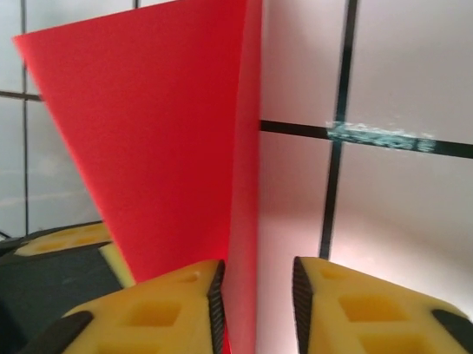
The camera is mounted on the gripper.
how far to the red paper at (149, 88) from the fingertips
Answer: 0.06m.
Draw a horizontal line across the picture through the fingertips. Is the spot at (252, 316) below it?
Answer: Yes.
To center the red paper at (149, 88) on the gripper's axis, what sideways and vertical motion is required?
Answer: Left: 0.03m, then up: 0.04m.
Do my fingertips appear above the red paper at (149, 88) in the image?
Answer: No.
